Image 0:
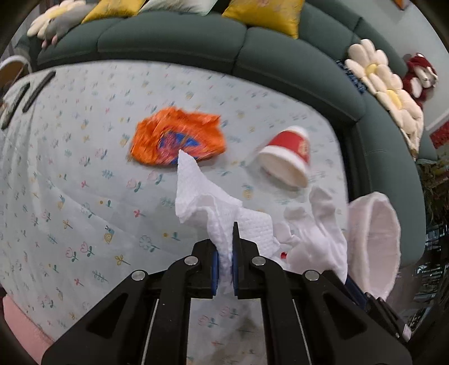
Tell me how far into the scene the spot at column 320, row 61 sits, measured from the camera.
24.3 inches
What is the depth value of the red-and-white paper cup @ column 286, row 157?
8.6 inches
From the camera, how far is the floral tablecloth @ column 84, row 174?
7.4 inches
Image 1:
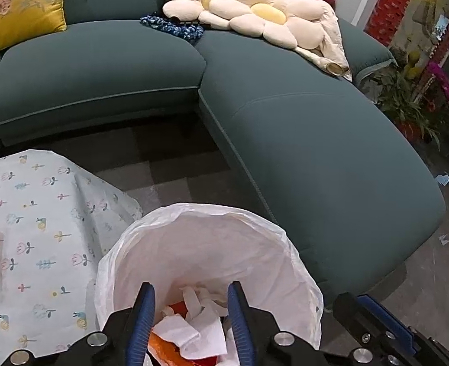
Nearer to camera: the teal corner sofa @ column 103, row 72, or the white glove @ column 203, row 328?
The white glove
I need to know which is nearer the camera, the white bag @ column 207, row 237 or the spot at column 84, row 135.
The white bag @ column 207, row 237
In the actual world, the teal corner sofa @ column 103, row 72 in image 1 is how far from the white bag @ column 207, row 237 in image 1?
23.3 inches
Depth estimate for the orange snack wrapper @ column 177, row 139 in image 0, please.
8.8 inches
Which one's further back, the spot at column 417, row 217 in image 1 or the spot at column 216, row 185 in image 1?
The spot at column 216, row 185 in image 1
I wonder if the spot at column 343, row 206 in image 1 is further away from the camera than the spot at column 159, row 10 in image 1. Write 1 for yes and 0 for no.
0
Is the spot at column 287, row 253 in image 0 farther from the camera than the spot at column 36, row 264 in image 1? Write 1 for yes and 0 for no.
0
